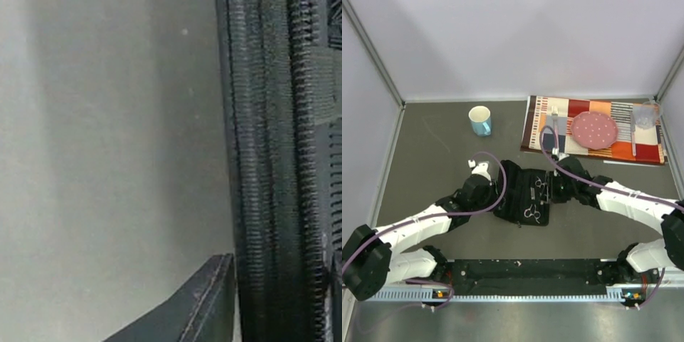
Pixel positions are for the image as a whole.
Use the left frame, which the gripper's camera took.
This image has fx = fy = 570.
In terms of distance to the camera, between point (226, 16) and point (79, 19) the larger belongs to point (79, 19).
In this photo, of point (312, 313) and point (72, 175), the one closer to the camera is point (312, 313).
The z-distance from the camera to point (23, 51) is 17.8cm.
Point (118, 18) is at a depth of 18.3cm.
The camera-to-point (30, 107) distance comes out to 17.9cm.
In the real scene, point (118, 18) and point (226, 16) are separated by 5.7cm, point to point.
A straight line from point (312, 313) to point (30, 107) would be 10.3cm long.
